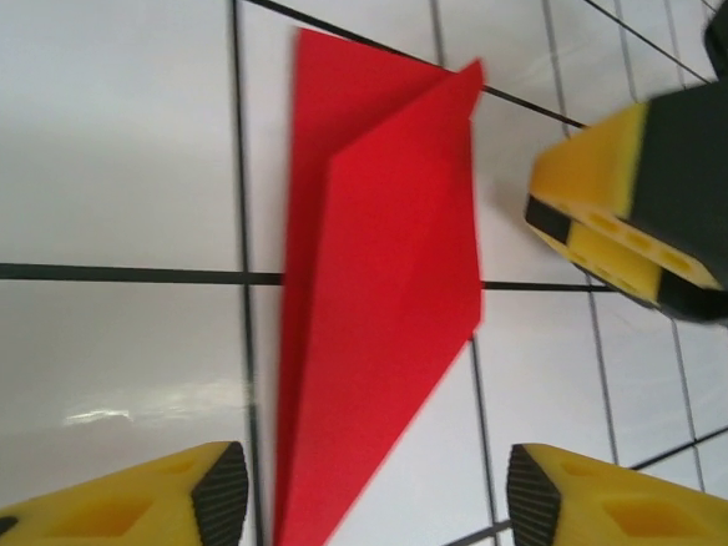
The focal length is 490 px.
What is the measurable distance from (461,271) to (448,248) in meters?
0.012

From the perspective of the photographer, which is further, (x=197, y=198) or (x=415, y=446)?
(x=415, y=446)

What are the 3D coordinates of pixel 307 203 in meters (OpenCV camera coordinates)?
(-0.019, -0.024, 0.171)

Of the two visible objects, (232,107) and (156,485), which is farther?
(232,107)

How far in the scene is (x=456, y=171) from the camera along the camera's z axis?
211 mm

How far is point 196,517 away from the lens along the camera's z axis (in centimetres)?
6.4

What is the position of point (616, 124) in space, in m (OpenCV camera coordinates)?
(0.074, -0.044, 0.145)

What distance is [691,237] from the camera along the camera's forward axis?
13.2 centimetres

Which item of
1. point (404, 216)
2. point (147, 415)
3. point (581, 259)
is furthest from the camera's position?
point (581, 259)

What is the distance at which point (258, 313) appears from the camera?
15.4 centimetres

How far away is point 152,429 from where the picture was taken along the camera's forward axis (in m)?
0.130

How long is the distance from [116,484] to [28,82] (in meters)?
0.110

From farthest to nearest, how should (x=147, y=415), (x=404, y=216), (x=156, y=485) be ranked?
(x=404, y=216)
(x=147, y=415)
(x=156, y=485)

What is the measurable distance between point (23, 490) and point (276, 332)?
0.074 metres

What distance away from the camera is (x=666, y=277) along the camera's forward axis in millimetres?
193

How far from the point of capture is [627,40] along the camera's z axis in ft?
1.197

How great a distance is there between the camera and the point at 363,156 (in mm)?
168

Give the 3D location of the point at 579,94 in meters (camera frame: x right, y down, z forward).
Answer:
(0.133, -0.111, 0.305)

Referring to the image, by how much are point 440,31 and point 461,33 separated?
16 mm

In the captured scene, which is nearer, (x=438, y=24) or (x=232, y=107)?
(x=232, y=107)

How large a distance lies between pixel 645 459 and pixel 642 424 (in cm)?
1.9

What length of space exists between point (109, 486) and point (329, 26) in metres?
0.178

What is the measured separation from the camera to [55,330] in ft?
0.398
